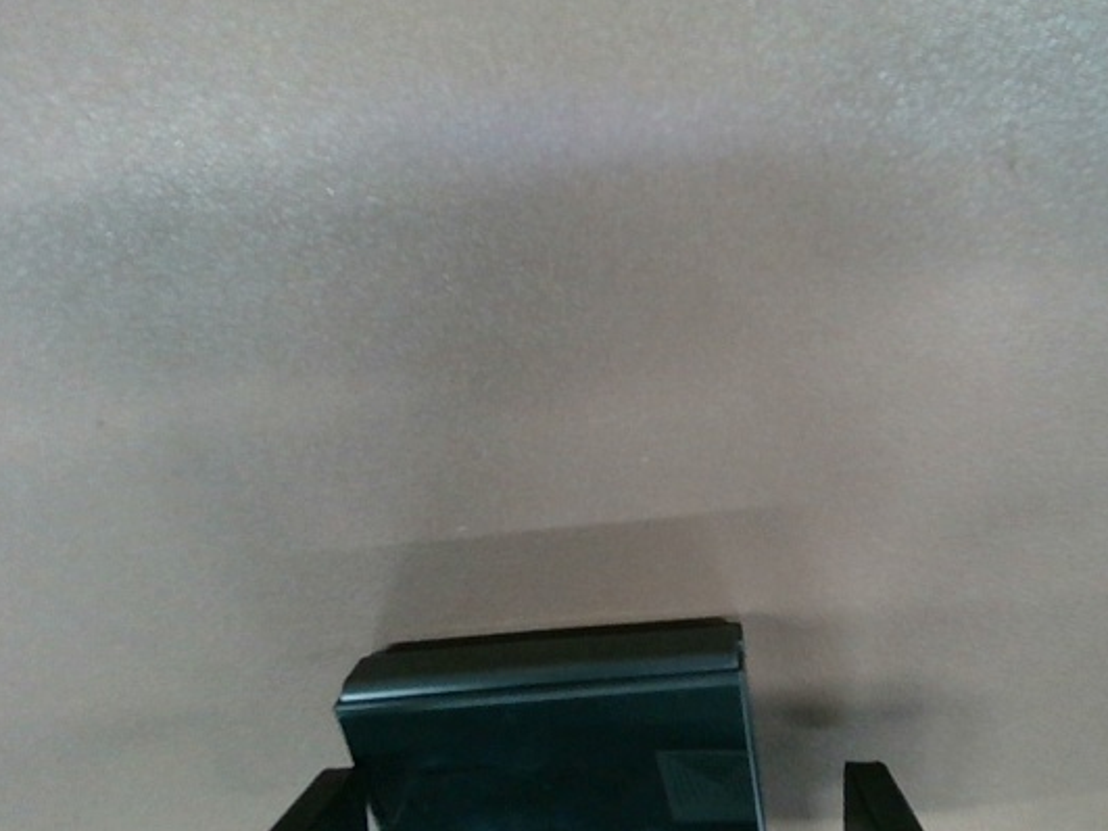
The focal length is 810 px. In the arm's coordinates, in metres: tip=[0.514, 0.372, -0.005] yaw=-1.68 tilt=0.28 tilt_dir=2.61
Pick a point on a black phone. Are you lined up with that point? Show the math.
Black phone: pixel (562, 817)
Spot straight below the gripper: (607, 779)
Gap right in the image ≈ -0.003 m
Gap up in the image ≈ 0.011 m (measured in the arm's xy plane; from this camera angle, the point appears below the landing spot)
Image right, in the arm's axes = (cos(yaw), sin(yaw)) = (cos(-1.68), sin(-1.68)) = (-0.109, -0.994)
Image up, in the arm's axes = (-sin(yaw), cos(yaw)) = (0.994, -0.109)
Move = gap right × image right + gap up × image up = -0.003 × (-0.109, -0.994) + 0.011 × (0.994, -0.109) = (0.011, 0.002) m
Target = tip + move = (0.514, 0.372) + (0.011, 0.002) = (0.525, 0.374) m
Length of the move = √(0.011² + 0.002²) = 0.011 m
Lined up (within 0.02 m)? 0.011 < 0.02, so yes
